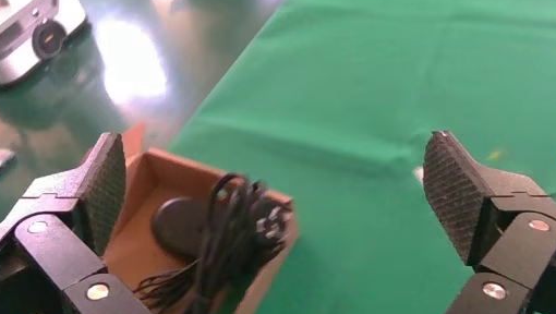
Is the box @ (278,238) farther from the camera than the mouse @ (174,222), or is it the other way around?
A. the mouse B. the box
A.
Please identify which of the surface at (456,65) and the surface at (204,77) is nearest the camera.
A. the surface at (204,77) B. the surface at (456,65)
B.
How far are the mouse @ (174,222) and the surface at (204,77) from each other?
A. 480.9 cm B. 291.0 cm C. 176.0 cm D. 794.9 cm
C.
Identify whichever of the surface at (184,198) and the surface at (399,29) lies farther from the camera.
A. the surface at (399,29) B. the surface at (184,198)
A.
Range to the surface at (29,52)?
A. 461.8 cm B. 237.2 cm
B.
